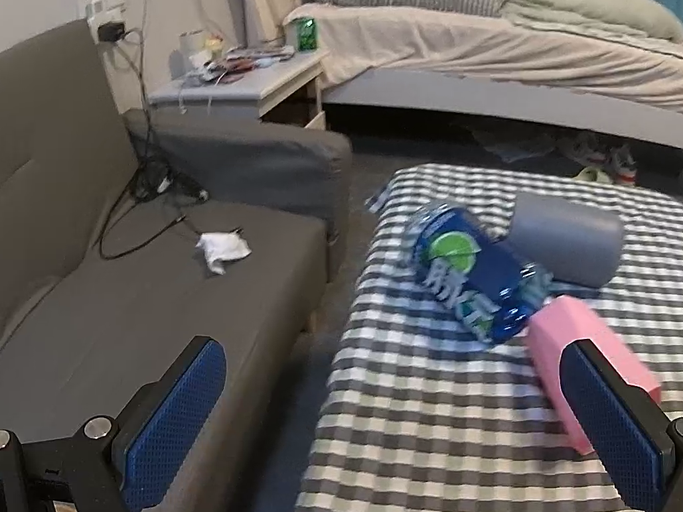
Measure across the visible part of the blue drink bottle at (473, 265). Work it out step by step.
Physical span ≈ 6.1 cm
Edges: (441, 302), (495, 241)
Span in pixels = √((495 − 441)² + (302 − 241)²) = 81 px
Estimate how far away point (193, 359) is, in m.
0.09
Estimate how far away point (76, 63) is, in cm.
61.3
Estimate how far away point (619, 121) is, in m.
1.28
